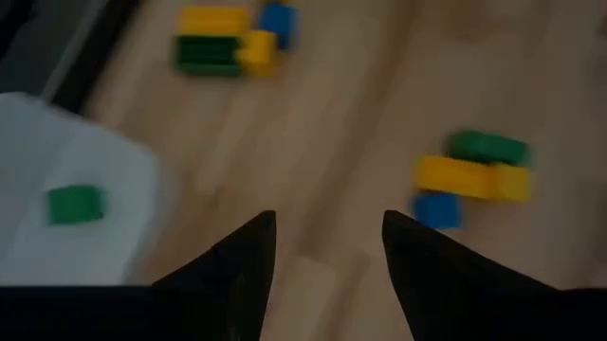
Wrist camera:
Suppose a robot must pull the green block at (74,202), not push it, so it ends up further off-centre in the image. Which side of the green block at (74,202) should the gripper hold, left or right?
Left
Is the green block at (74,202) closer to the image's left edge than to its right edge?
Yes
